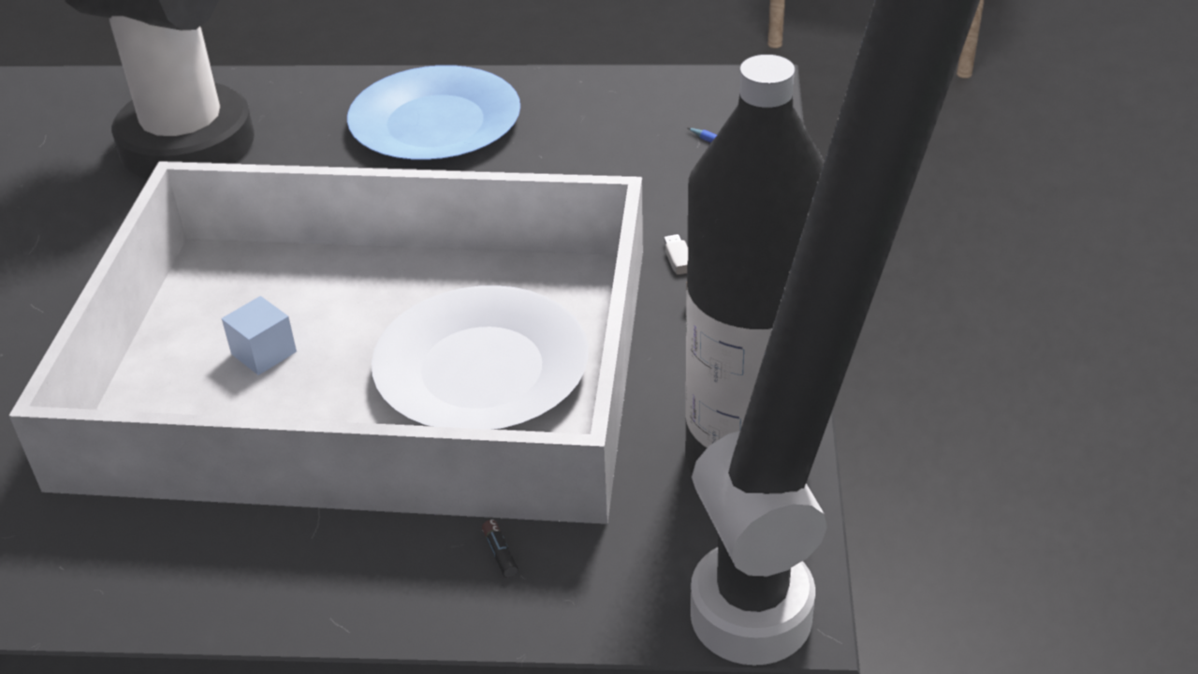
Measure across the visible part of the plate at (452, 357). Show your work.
Actual span: about 16.1 cm
Edge pixels: (372, 357), (587, 357)
Span in the image = 587 - 372 = 215 px
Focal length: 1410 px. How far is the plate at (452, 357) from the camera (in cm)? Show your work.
Distance = focal length * actual span / span in the image = 1410 * 16.1 / 215 = 105.6 cm
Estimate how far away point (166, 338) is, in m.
1.110
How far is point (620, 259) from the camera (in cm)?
105.0
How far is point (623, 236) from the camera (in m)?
1.071
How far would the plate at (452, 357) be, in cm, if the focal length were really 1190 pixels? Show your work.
Distance = focal length * actual span / span in the image = 1190 * 16.1 / 215 = 89.1 cm
